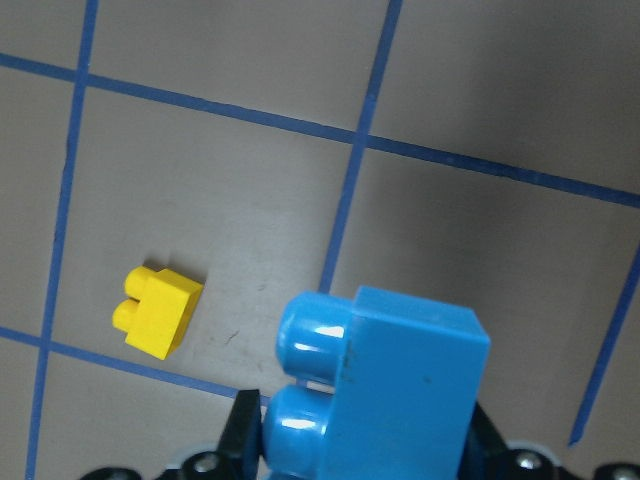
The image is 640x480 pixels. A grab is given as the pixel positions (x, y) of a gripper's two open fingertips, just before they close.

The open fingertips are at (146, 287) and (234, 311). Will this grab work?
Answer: No

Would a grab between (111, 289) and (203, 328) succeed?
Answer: Yes

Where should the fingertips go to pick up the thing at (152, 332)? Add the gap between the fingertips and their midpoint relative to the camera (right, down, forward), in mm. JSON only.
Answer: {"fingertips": [[116, 288], [199, 325]], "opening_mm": 80, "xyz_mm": [-143, 57, 403]}

